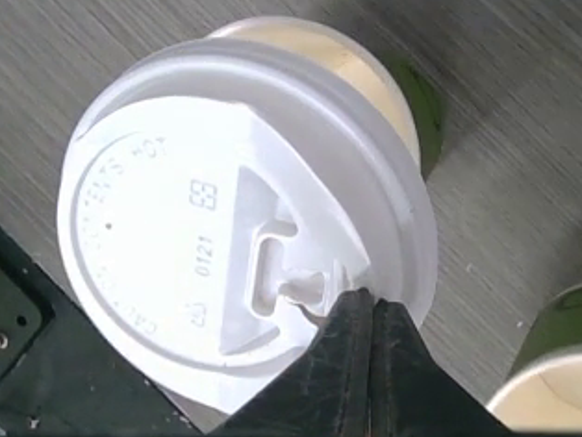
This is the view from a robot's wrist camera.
Q: Figure out whether the spot at pixel (49, 102) or the round white plastic lid near (215, 249) is nearer the camera.
A: round white plastic lid near (215, 249)
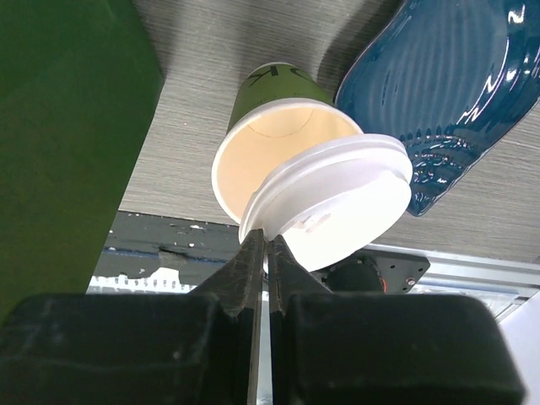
Q: Figure out whether the white lid near (337, 198) or the blue dish near (456, 94) is nearer the camera.
A: white lid
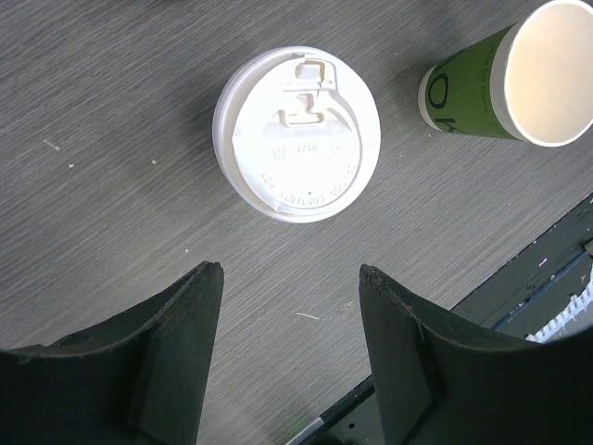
Q: Figure out whether the spot at pixel (508, 65) or the spot at pixel (39, 206) is nearer the camera.
A: spot at pixel (508, 65)
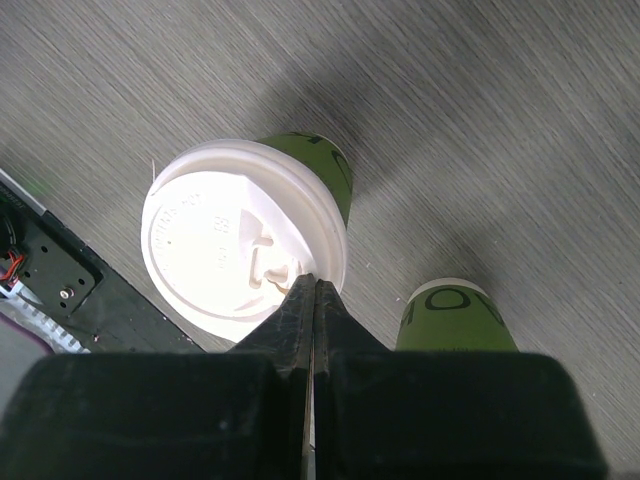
Q: Figure out whether the white lid near (245, 241) or the spot at pixel (64, 124) is nearer the camera.
A: white lid near (245, 241)
